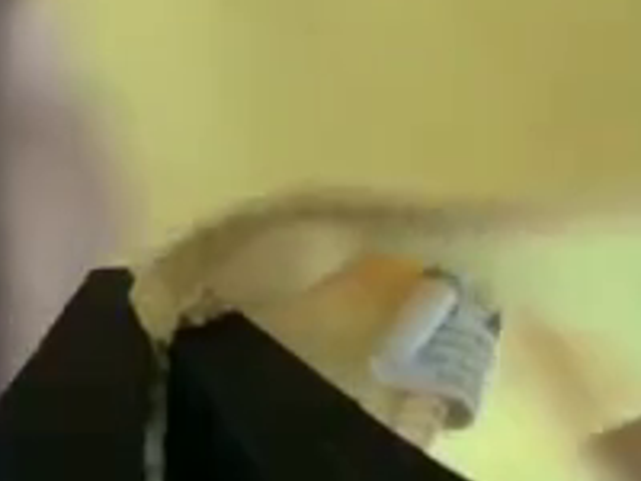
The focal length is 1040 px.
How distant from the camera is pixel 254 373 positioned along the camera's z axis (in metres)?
0.080

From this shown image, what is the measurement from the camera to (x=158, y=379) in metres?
0.085

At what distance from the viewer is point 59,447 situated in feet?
0.214

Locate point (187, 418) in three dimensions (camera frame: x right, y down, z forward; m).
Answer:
(-0.011, 0.014, 0.083)

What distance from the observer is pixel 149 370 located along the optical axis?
80 mm

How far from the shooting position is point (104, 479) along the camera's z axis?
0.204 feet

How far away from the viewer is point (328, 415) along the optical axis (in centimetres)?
7.4

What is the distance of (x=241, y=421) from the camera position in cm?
7.3

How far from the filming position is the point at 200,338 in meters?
0.086

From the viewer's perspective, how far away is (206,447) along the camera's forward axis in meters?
0.078
